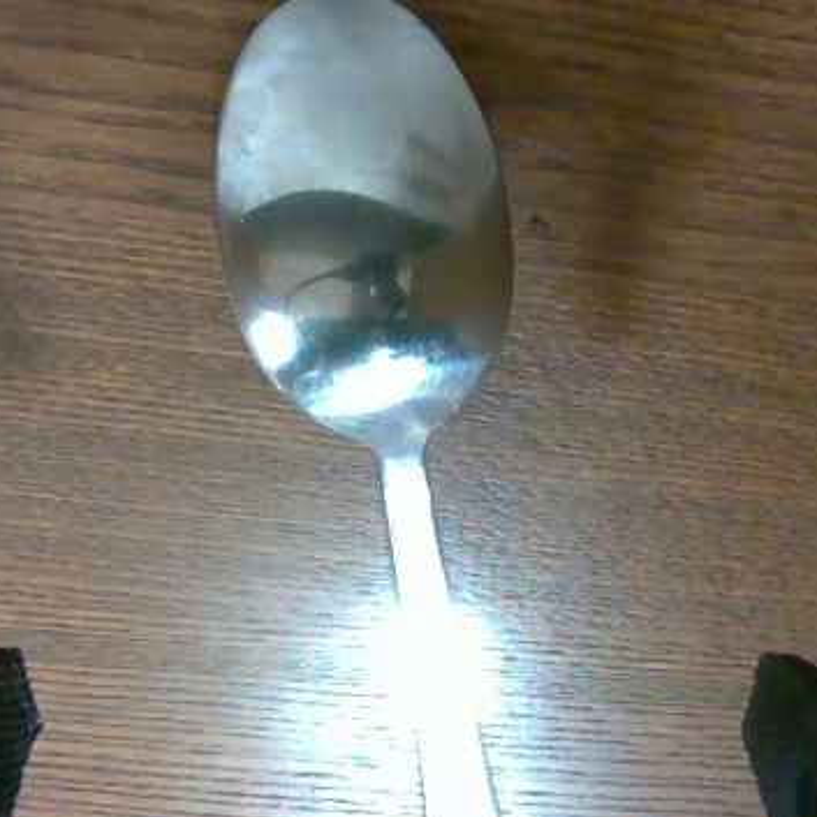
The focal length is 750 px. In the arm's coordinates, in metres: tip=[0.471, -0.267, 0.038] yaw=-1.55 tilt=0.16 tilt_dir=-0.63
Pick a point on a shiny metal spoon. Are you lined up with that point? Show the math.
Shiny metal spoon: at (366, 227)
Where the gripper would land: (359, 532)
Gap right in the image ≈ 0.000 m
Gap up in the image ≈ 0.055 m
Image right, in the arm's axes = (cos(yaw), sin(yaw)) = (cos(-1.55), sin(-1.55)) = (0.021, -1.000)
Image up, in the arm's axes = (-sin(yaw), cos(yaw)) = (1.000, 0.021)
Move = gap right * image right + gap up * image up = 0.000 * (0.021, -1.000) + 0.055 * (1.000, 0.021) = (0.055, 0.001) m
Goal = tip + move = (0.471, -0.267) + (0.055, 0.001) = (0.526, -0.266) m
Distance to move = sqrt(0.055^2 + 0.001^2) = 0.055 m
Lined up (within 0.02 m)? 0.055 >= 0.02, so no
